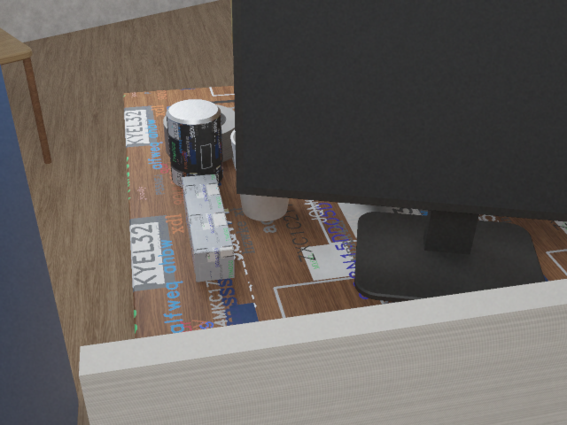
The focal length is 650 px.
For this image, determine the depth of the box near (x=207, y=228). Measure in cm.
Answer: about 76.9 cm
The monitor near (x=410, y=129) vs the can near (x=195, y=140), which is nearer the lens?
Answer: the monitor
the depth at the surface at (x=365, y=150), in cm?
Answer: about 72.0 cm
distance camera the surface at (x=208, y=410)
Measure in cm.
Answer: about 35.2 cm
